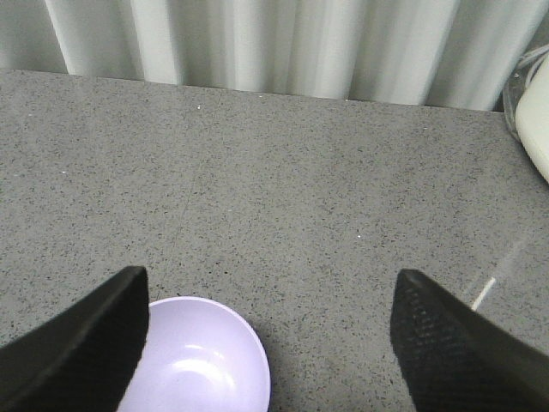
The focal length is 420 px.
The picture puts the spot at [452, 197] at a depth of 51.8 cm.
The spot at [45, 36] has a depth from the camera of 66.7 cm.
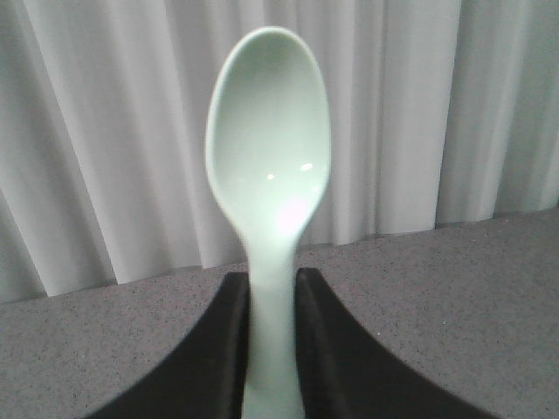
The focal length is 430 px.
The picture puts the spot at [357, 227] at a depth of 79.0 cm.
The spot at [443, 14] has a depth from the camera of 60.7 cm.
